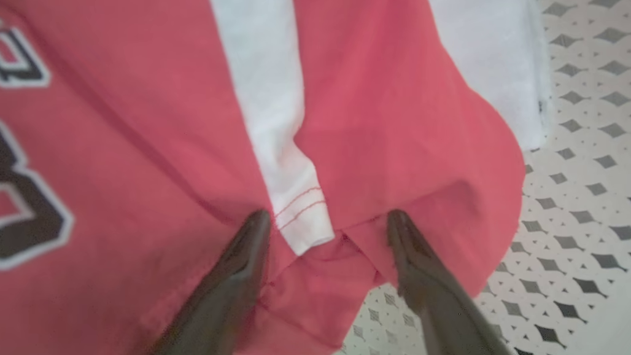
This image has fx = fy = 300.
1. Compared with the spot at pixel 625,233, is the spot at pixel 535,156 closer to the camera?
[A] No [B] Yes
[A]
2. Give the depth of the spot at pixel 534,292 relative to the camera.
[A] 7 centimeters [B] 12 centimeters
[B]
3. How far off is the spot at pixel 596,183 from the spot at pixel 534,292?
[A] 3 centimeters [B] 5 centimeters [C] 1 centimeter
[B]
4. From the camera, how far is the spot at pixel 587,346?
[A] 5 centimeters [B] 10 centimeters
[B]
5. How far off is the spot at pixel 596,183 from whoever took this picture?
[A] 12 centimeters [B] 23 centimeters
[A]
